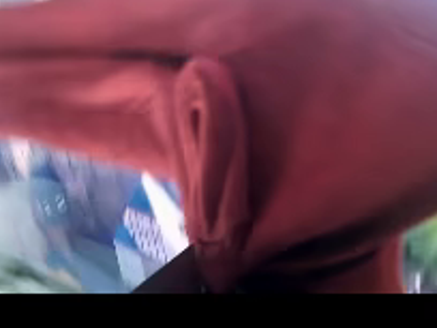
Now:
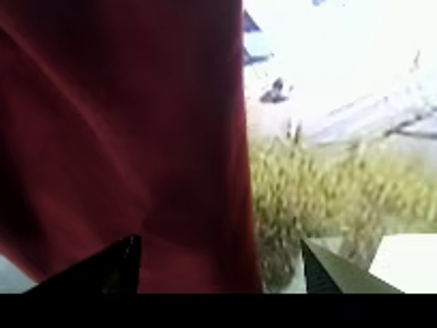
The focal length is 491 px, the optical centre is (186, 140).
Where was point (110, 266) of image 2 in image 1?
on the gripper
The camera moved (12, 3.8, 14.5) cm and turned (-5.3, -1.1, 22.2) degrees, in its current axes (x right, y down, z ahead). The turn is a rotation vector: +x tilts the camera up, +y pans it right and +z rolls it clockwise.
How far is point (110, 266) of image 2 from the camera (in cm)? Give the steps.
Match in image 1: it moves with the camera, so can't triangulate
Estimated depth ≈ 15.9 cm
